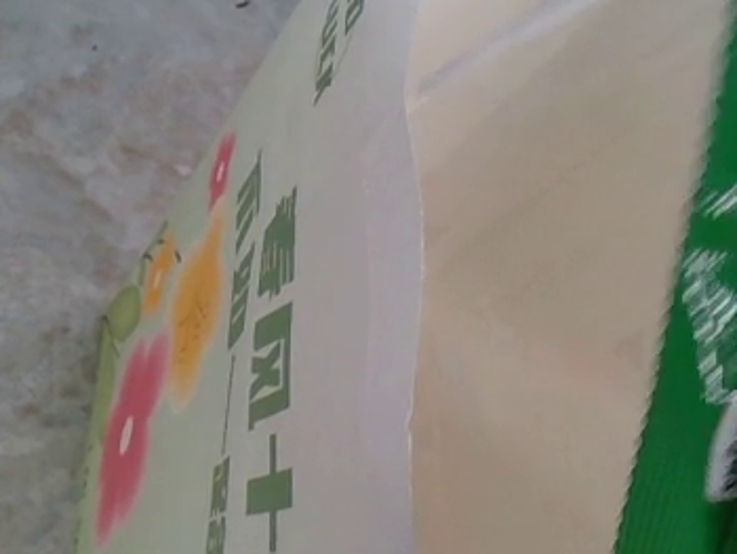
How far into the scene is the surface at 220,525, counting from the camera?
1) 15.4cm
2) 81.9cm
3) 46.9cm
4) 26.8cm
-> 1)
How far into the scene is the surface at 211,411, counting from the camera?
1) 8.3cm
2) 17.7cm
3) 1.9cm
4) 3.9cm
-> 2)
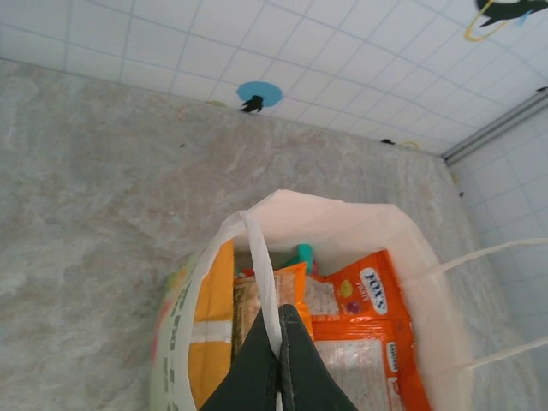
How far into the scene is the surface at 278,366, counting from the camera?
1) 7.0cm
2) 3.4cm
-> 1)
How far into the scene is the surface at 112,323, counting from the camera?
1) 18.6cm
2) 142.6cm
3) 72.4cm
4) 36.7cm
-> 4)
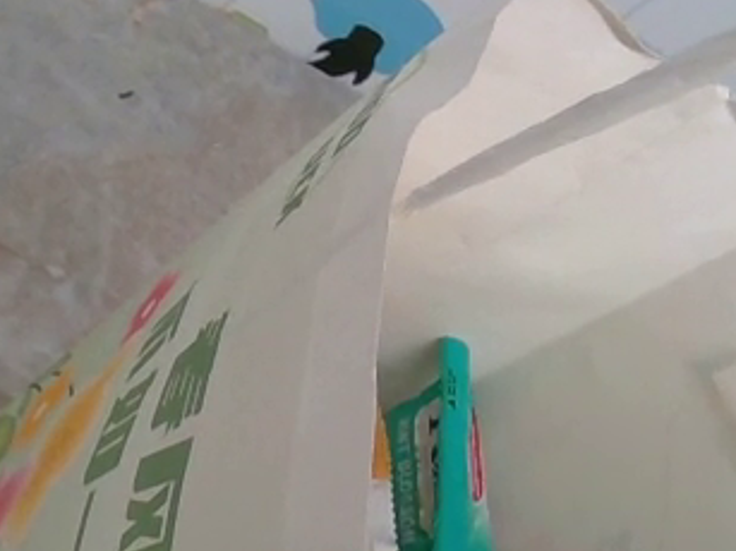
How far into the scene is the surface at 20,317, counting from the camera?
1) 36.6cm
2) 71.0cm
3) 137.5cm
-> 1)
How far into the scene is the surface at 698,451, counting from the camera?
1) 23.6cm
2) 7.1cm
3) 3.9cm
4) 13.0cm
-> 1)
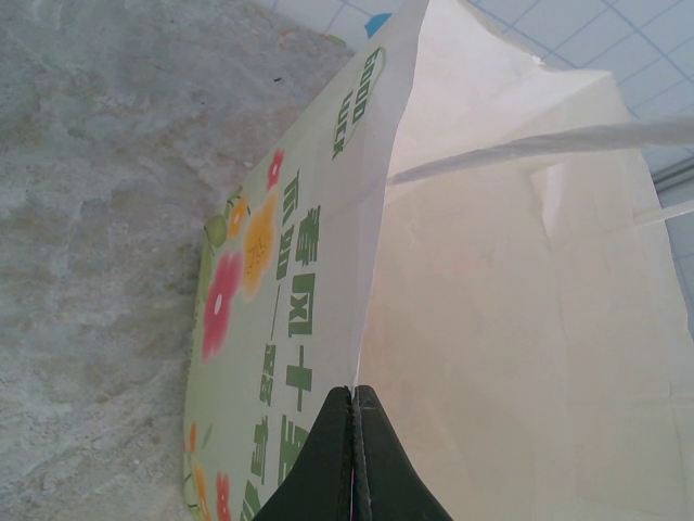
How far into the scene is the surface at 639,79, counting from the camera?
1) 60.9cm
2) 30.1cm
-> 1)
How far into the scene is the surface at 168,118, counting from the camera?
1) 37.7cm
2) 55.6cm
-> 1)
